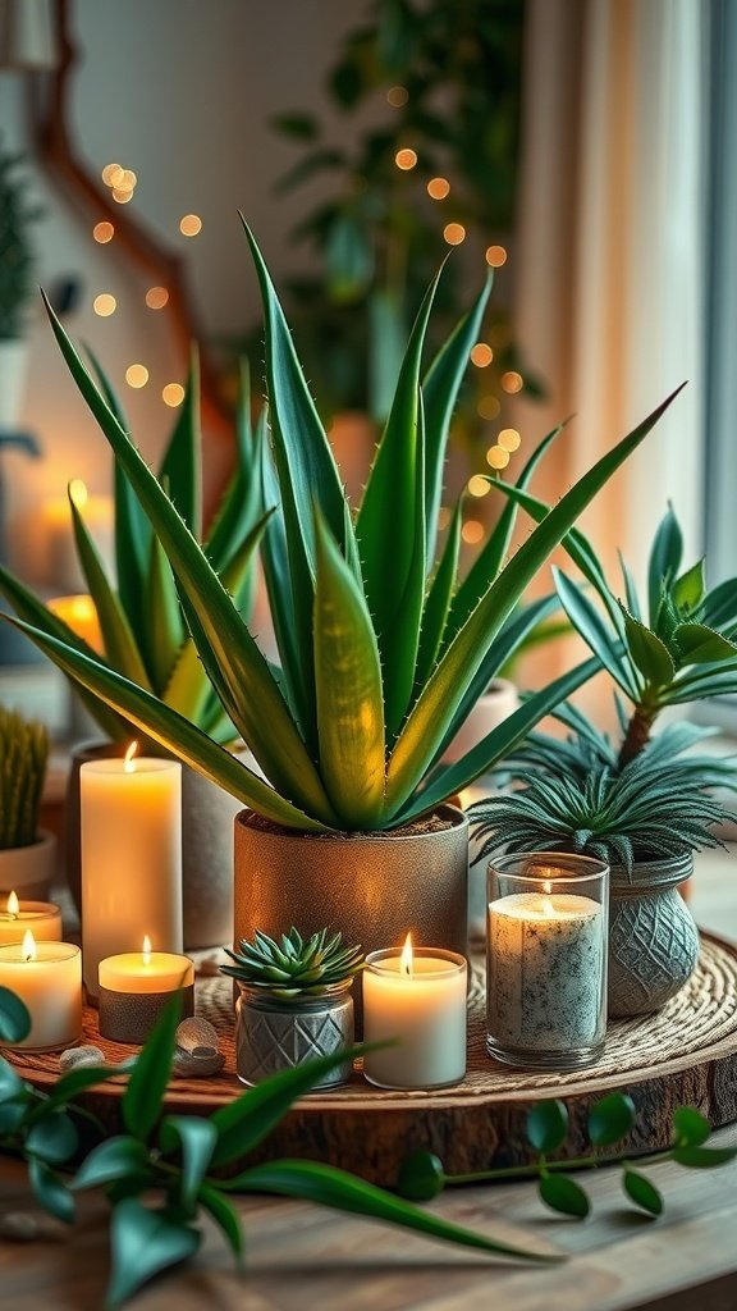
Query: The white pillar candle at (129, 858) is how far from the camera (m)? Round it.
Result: About 1.6 m
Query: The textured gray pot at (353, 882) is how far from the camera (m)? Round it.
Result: About 1.5 m
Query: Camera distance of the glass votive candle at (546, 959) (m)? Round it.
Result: About 1.4 m
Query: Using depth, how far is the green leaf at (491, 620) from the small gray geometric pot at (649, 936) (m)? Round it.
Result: About 0.2 m
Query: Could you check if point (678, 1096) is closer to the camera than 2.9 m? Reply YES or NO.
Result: YES
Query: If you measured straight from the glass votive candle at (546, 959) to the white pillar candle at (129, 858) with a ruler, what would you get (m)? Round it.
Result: About 0.3 m
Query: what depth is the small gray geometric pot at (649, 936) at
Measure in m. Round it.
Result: About 1.5 m
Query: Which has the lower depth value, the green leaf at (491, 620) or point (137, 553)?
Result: The green leaf at (491, 620)
